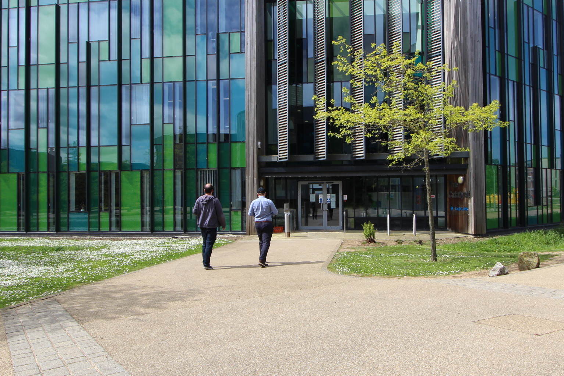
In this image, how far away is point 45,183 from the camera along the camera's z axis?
26448mm

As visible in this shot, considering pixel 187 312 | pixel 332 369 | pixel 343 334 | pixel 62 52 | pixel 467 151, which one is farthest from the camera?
pixel 62 52

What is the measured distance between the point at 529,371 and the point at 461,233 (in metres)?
19.4

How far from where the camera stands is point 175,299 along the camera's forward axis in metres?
8.22

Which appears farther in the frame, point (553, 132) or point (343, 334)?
point (553, 132)

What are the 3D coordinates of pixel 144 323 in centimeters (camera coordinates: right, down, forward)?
(-184, 182, 665)

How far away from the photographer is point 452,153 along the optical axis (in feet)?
72.9

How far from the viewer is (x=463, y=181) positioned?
74.2 feet

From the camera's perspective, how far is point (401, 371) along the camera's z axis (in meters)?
4.37

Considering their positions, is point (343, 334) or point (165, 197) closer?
point (343, 334)

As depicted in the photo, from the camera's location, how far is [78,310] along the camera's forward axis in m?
7.64

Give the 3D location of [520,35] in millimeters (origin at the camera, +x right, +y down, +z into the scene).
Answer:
(12825, -8174, 25475)

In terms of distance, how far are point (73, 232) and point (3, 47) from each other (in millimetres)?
10738

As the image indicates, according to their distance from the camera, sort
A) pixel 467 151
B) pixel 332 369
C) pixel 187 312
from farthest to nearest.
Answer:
1. pixel 467 151
2. pixel 187 312
3. pixel 332 369

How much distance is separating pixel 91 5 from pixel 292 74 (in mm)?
11322

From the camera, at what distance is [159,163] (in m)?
25.1

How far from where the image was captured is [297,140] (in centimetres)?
2415

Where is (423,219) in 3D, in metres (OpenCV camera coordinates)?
(7.30, 1.61, 24.46)

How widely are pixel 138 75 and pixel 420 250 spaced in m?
17.5

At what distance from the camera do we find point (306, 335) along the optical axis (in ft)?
18.7

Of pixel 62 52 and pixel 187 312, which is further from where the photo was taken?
pixel 62 52

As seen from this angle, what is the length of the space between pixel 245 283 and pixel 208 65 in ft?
57.0

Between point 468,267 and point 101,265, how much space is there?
9195 millimetres
